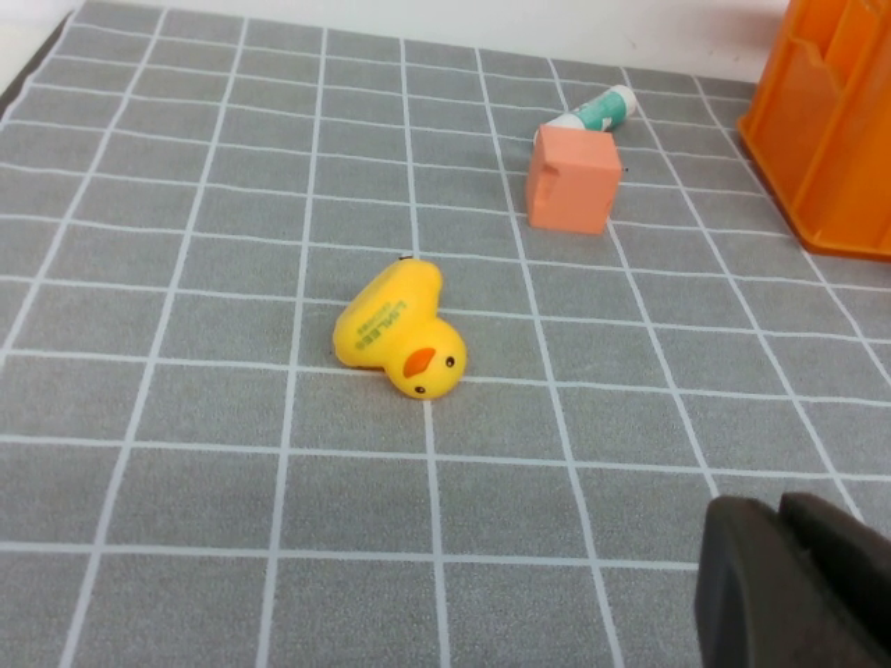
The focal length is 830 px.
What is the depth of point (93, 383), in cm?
29.5
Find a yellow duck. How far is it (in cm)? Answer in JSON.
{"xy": [401, 336], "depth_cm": 29.7}
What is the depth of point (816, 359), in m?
0.357
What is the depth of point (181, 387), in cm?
29.9
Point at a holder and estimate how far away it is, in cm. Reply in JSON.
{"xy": [836, 125], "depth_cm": 40.4}
